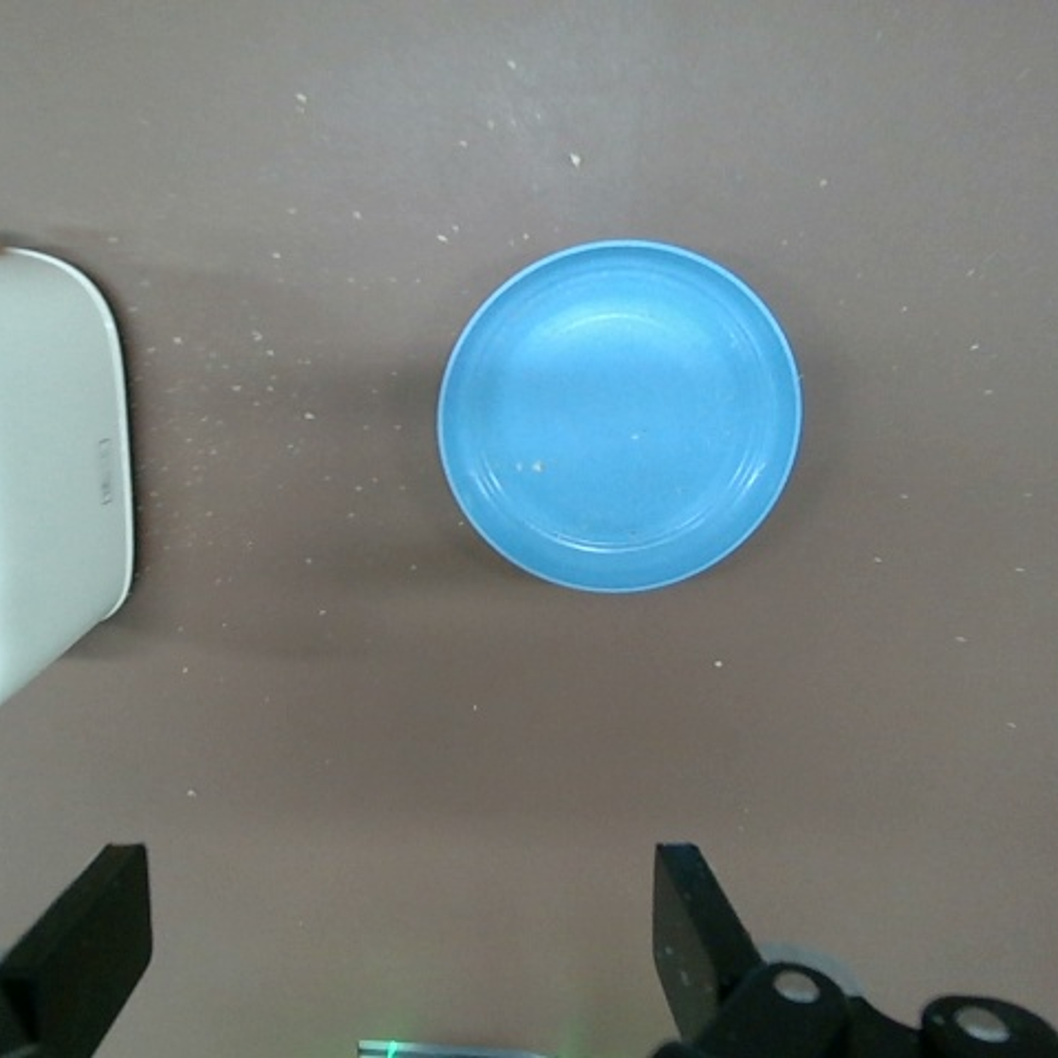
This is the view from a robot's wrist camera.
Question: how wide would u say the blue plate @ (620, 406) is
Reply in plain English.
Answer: Close to 19.8 cm.

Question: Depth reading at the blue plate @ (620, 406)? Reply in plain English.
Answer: It's roughly 48.7 cm from the lens.

